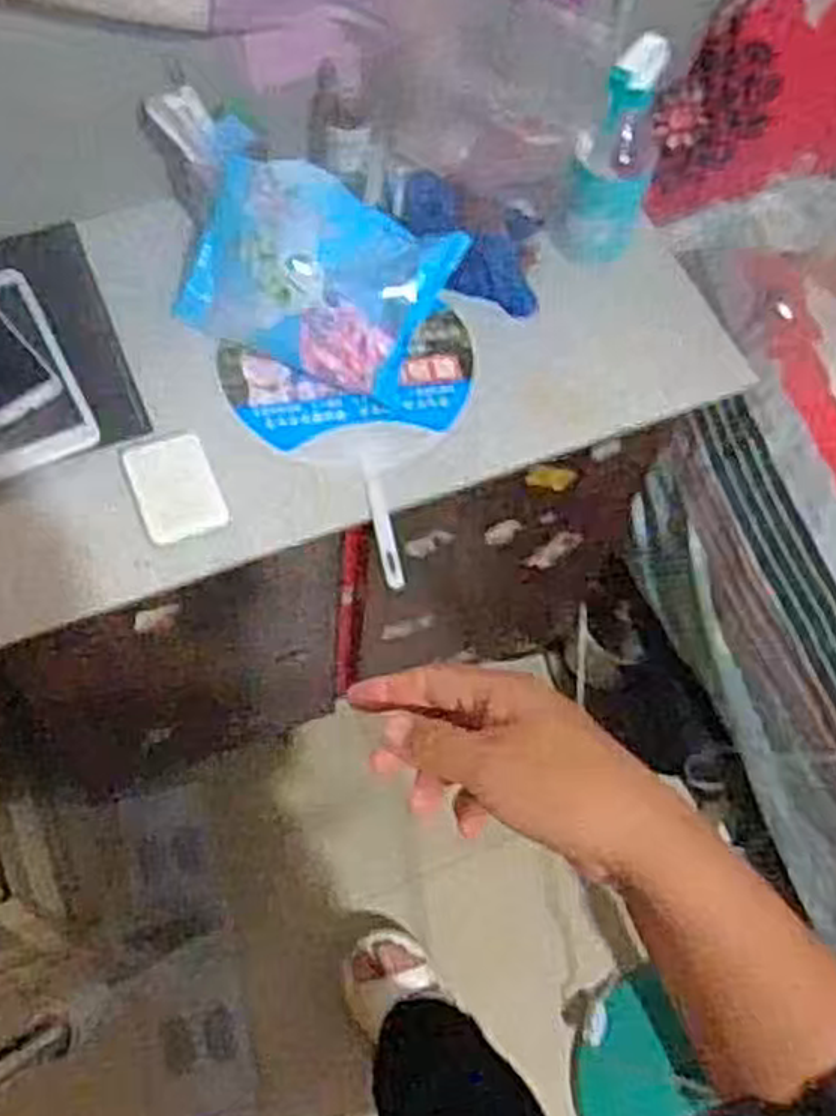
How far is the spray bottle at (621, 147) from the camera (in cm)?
93.5
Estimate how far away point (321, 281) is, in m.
0.899
